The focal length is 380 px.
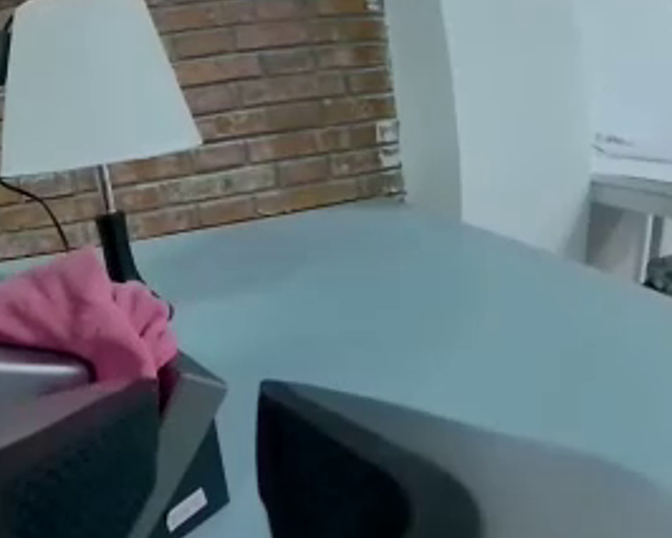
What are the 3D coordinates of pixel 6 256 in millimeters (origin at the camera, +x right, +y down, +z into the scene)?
(-658, 5, 590)

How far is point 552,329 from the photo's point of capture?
0.361 metres

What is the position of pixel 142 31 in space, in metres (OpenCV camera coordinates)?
(-0.169, -0.217, 0.272)

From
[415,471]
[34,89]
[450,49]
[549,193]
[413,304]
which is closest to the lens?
[415,471]

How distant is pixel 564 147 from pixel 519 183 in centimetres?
15.7

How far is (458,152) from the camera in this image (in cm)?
70.0

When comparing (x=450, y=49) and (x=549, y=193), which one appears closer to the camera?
(x=450, y=49)

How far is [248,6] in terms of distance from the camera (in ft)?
2.056

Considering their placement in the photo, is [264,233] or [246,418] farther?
[264,233]

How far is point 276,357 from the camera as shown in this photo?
358mm

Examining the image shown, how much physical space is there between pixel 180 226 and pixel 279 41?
0.434 metres

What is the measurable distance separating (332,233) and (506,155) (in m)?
0.388

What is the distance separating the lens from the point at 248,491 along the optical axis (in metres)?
0.225

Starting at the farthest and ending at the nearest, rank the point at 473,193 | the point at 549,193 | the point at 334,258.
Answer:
the point at 549,193 > the point at 473,193 > the point at 334,258

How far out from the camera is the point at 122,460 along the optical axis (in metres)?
0.085

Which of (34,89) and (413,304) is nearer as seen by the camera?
(34,89)

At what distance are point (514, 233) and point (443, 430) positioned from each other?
808 mm

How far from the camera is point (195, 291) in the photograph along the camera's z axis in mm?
481

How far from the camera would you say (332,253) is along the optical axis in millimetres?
588

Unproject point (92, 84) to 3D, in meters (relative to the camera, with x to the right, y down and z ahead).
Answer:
(-0.197, -0.150, 0.245)

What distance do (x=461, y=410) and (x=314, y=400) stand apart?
21.9 centimetres

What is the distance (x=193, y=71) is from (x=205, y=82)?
0.032m

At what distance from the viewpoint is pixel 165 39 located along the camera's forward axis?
0.584 meters
